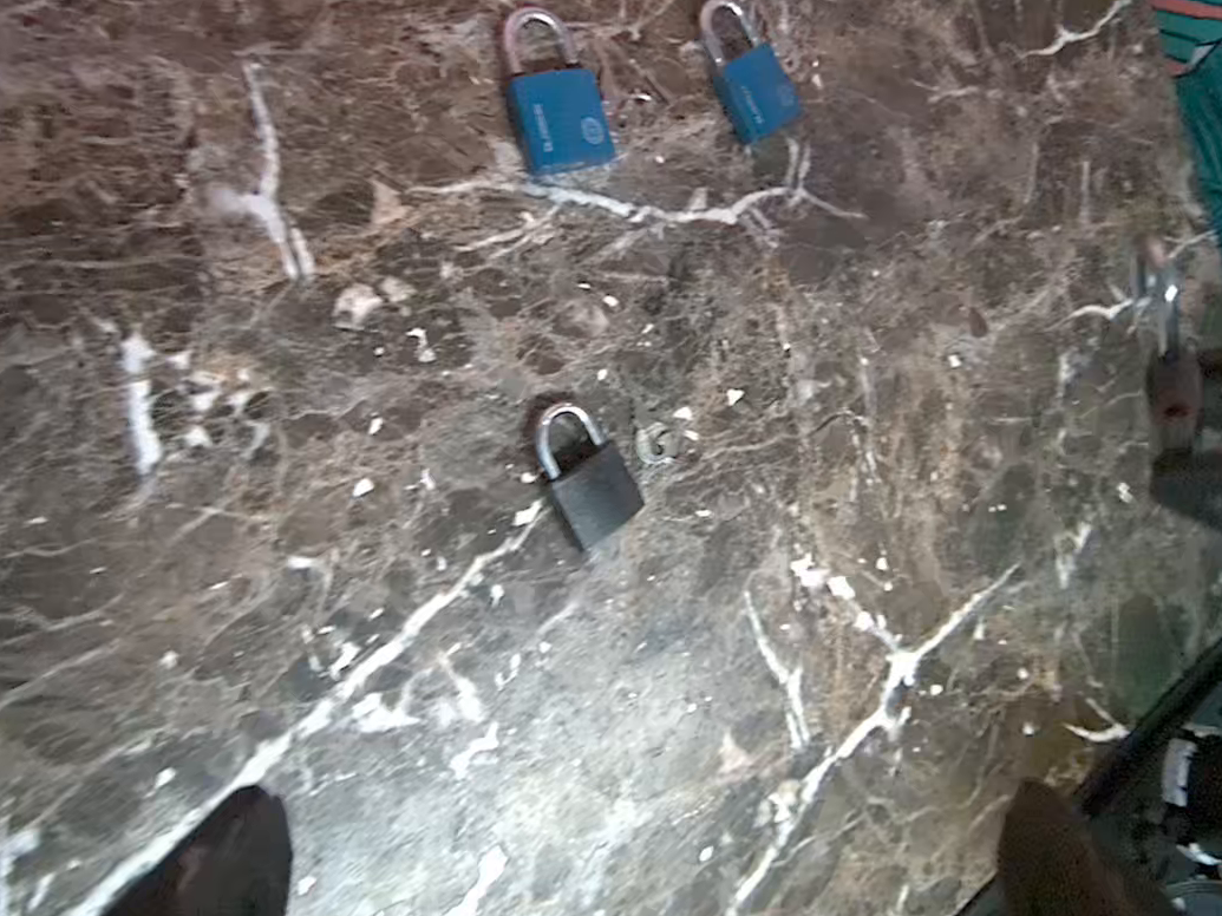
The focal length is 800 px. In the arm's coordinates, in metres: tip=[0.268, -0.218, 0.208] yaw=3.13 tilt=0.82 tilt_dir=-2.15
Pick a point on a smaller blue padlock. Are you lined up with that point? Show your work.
Smaller blue padlock: at (756, 90)
Spot straight below the gripper: (336, 649)
Offset right in the picture: about 0.163 m
Offset up in the picture: about 0.221 m
Picture right, in the arm's axes = (cos(yaw), sin(yaw)) = (cos(3.13), sin(3.13)) = (-1.000, 0.012)
Picture up, in the arm's axes = (-sin(yaw), cos(yaw)) = (-0.012, -1.000)
Move = offset right * picture right + offset up * picture up = 0.163 * (-1.000, 0.012) + 0.221 * (-0.012, -1.000) = (-0.166, -0.219) m
Target = tip + move = (0.268, -0.218) + (-0.166, -0.219) = (0.102, -0.437) m
Distance to move = sqrt((-0.166)^2 + (-0.219)^2) = 0.275 m
Lined up (within 0.02 m)? 0.275 >= 0.02, so no
